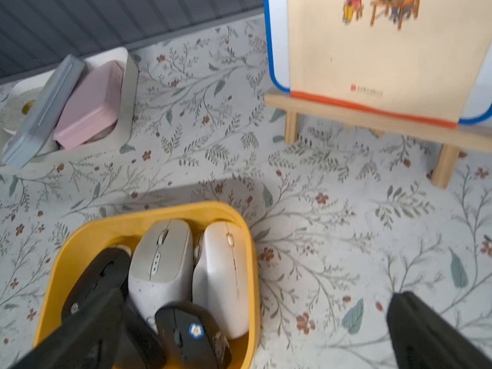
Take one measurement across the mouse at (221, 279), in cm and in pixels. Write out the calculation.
Actual span ~ 6.0 cm
Opposite edges: (193, 279), (250, 280)
Apparent span = sqrt((250 - 193)**2 + (280 - 279)**2) = 57 px
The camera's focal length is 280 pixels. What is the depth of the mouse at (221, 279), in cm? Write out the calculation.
Distance = focal length * actual span / apparent span = 280 * 6.0 / 57 = 29.5 cm
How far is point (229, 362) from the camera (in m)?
0.275
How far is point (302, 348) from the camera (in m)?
0.292
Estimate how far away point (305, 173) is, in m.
0.376
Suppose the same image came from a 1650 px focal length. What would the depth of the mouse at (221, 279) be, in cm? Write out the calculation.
Distance = focal length * actual span / apparent span = 1650 * 6.0 / 57 = 173.7 cm
